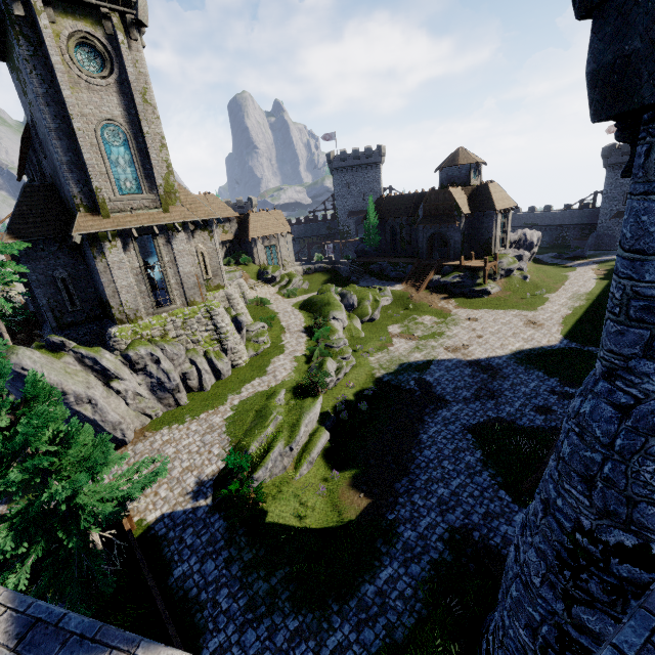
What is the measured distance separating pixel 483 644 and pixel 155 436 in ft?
56.3

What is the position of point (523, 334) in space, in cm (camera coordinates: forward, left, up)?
(2956, -1769, -60)

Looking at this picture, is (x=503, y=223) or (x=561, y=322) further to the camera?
(x=503, y=223)

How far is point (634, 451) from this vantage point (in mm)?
5102

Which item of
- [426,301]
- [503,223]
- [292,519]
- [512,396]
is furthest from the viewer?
[503,223]

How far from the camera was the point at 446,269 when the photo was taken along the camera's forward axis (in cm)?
4219

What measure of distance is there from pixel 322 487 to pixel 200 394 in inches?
410

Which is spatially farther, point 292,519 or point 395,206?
point 395,206

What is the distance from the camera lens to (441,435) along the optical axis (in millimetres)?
18922

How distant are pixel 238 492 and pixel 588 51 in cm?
1694

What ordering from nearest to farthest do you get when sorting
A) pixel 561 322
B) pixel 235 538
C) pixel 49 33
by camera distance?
pixel 235 538
pixel 49 33
pixel 561 322

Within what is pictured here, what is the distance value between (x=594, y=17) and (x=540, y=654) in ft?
37.5

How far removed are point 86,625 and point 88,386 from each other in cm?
1876

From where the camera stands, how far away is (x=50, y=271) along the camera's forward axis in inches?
789

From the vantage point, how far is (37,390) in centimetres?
958

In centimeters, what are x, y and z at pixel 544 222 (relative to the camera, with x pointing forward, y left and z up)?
(6738, -4474, 2158)

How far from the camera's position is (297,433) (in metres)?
16.8

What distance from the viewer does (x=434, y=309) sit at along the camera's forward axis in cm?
3781

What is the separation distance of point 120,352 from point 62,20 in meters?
17.2

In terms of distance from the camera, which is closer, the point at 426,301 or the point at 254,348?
the point at 254,348

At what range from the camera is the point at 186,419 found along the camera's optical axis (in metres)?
19.4

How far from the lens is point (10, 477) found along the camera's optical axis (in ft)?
28.2

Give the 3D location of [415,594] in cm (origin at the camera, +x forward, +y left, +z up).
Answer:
(1167, -312, -950)
